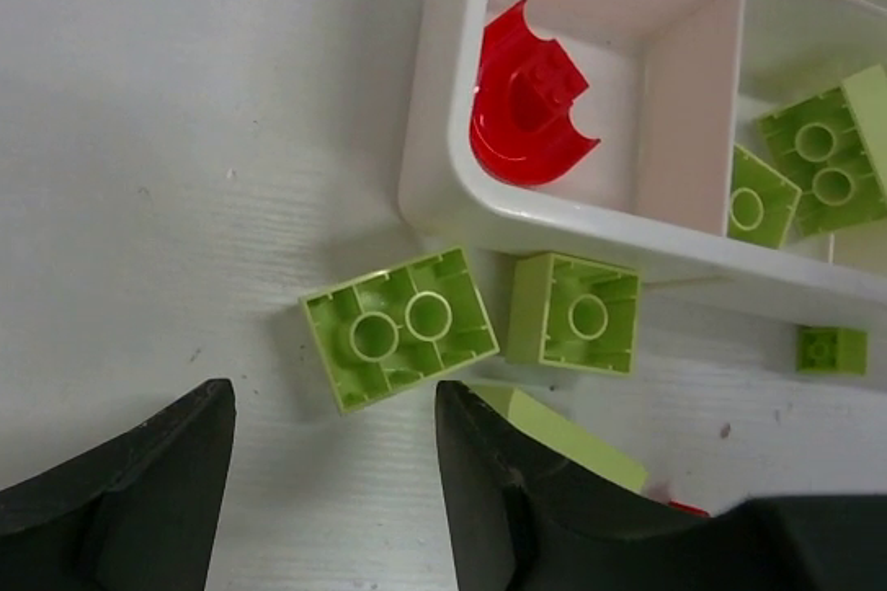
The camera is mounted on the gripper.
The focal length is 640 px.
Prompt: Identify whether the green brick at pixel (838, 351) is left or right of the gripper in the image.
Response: Right.

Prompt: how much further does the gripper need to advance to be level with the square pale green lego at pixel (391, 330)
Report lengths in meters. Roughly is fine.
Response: About 0.02 m.

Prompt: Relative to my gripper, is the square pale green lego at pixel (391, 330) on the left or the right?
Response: Right.

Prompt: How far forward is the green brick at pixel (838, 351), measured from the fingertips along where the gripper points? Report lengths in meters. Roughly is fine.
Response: About 0.05 m.

